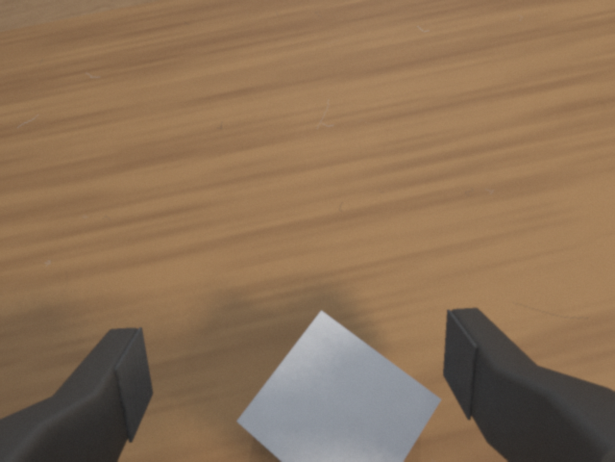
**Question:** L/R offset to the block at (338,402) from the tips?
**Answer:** Right: 9 mm.

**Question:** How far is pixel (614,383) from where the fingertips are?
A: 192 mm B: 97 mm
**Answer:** B

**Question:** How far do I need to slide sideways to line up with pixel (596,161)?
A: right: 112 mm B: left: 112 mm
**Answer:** A

